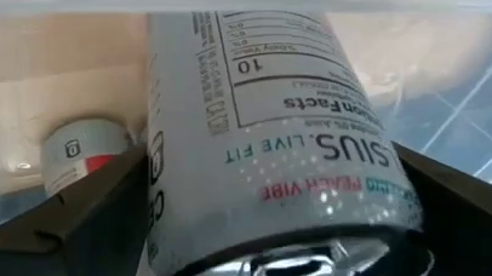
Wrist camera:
<question>whats the distance gripper tips -> the soda can at (273, 157)
Roughly is fine. Tell me briefly.</question>
<answer>The straight-line distance between the gripper tips and the soda can at (273, 157) is 38 mm.</answer>
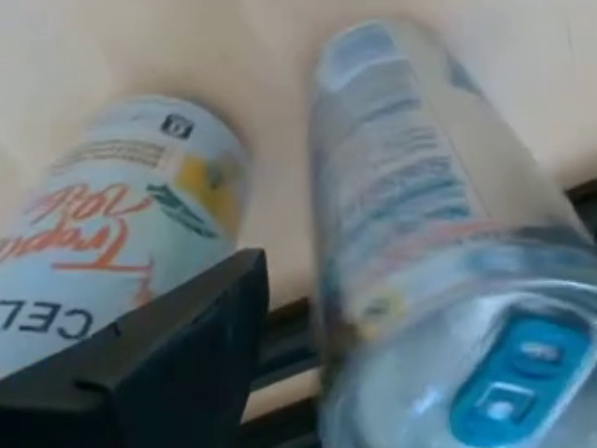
<question>whats the distance gripper tips -> the blue-tab can at (468, 340)
Roughly is fine. Tell me briefly.</question>
<answer>The straight-line distance between the gripper tips and the blue-tab can at (468, 340) is 20 mm.</answer>
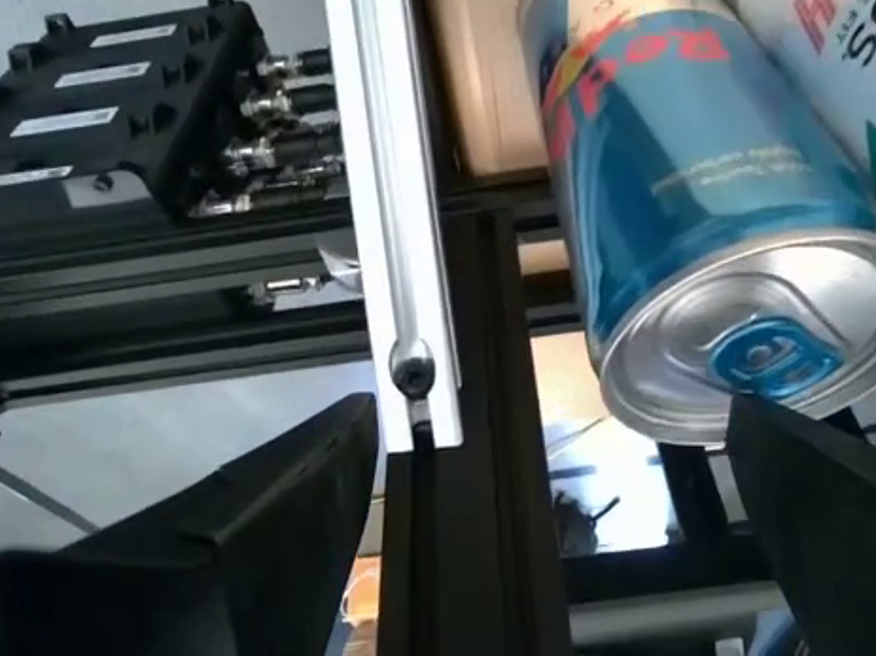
<question>whats the distance gripper tips -> the blue can at (718, 222)
Roughly is fine. Tell me briefly.</question>
<answer>The straight-line distance between the gripper tips and the blue can at (718, 222) is 43 mm.</answer>
